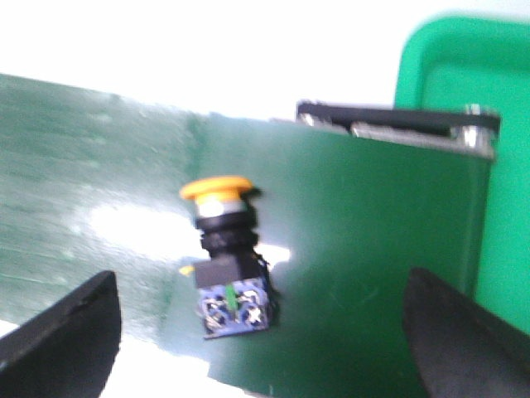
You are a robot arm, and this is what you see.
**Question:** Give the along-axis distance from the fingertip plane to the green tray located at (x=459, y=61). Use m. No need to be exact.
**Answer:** ~0.21 m

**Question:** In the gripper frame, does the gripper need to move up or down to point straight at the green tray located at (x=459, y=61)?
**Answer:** up

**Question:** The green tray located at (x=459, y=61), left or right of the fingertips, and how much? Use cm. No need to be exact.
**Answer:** 14 cm to the right

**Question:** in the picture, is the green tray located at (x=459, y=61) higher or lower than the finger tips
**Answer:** higher

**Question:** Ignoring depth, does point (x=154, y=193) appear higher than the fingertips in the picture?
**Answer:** yes

